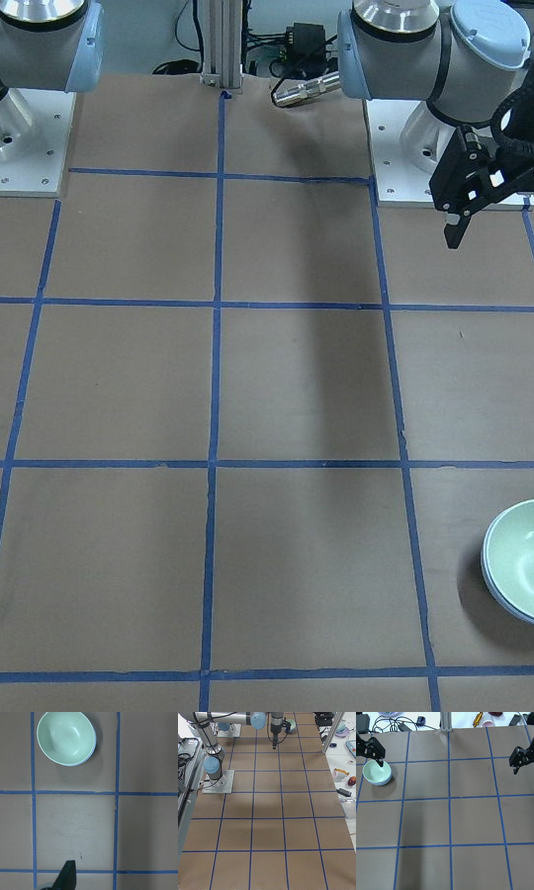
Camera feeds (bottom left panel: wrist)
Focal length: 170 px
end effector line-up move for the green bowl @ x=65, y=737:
6 inches to the left, 8 inches up
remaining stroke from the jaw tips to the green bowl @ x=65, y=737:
13 inches
